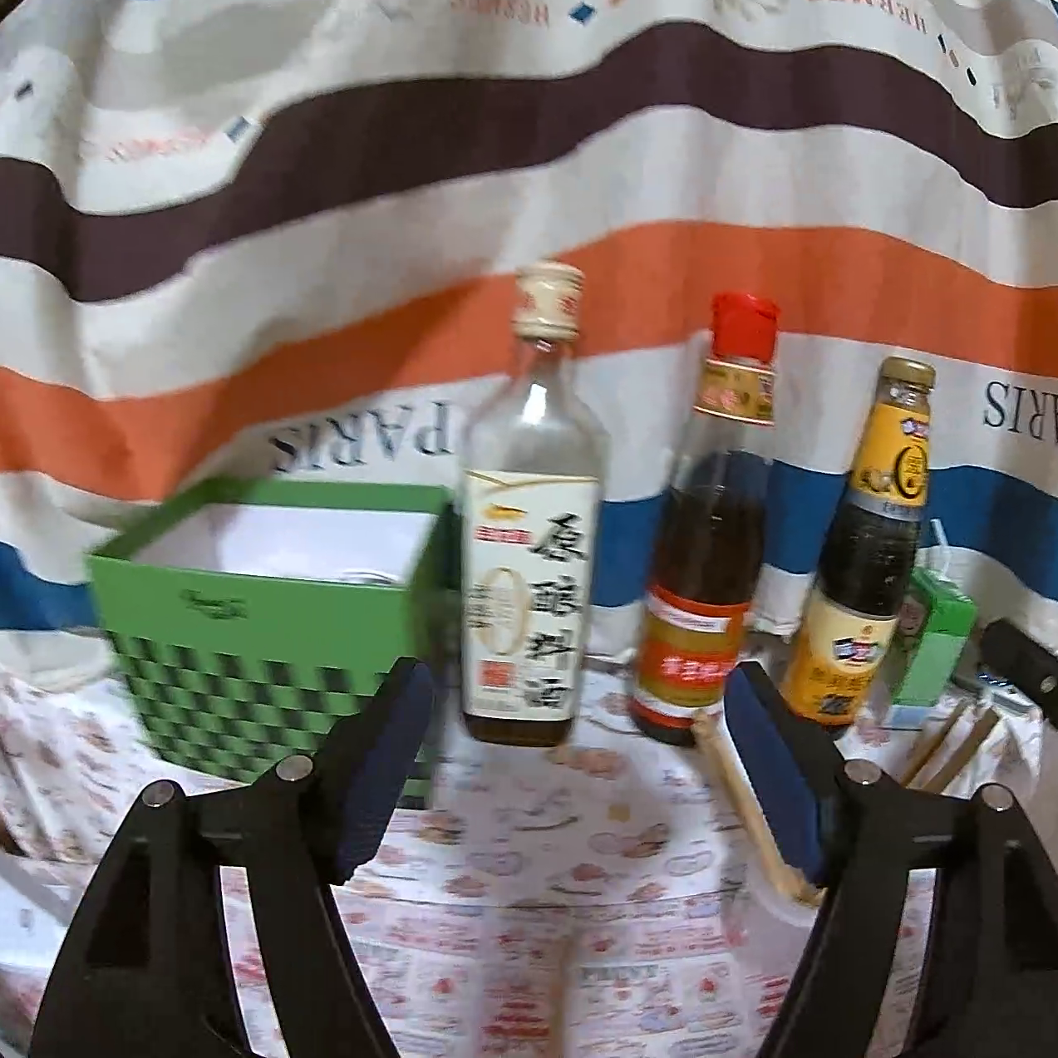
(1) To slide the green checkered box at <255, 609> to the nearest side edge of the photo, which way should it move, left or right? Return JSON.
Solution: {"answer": "left"}
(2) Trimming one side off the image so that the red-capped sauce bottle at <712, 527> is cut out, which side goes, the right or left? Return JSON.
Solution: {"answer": "right"}
